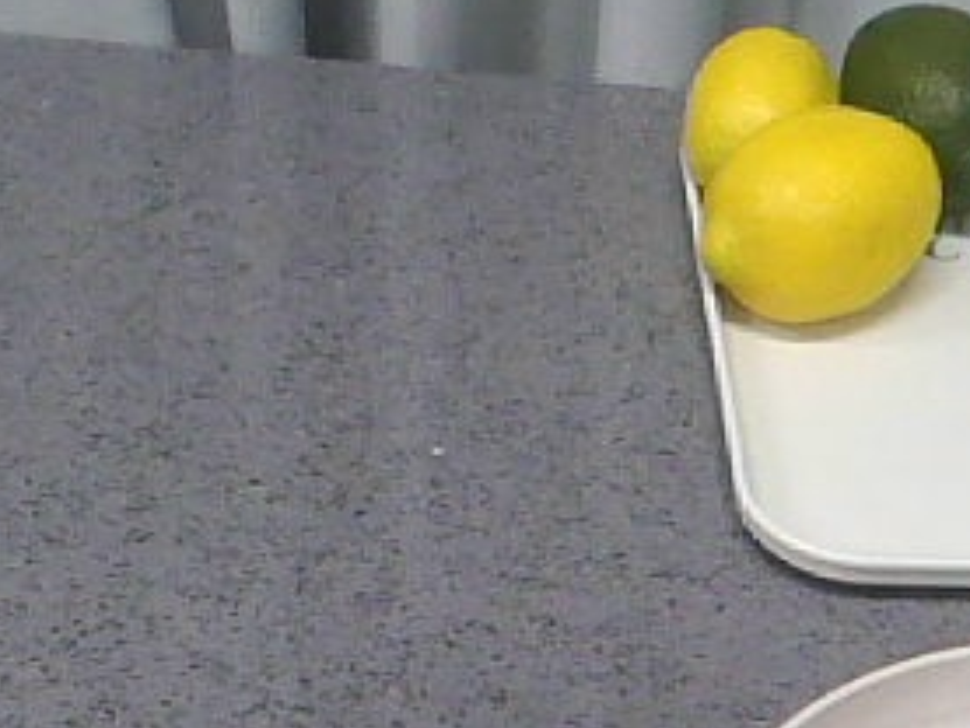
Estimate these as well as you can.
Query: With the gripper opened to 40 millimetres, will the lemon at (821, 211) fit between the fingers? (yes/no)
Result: no
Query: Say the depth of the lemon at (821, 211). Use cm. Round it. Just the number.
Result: 52
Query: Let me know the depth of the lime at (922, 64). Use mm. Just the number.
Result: 579
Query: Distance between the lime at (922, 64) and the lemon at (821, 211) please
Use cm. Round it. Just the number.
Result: 9
